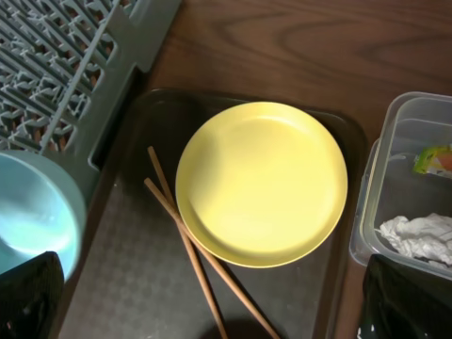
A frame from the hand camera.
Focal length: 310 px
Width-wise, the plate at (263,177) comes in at 19 cm.
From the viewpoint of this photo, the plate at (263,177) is 35 cm away.
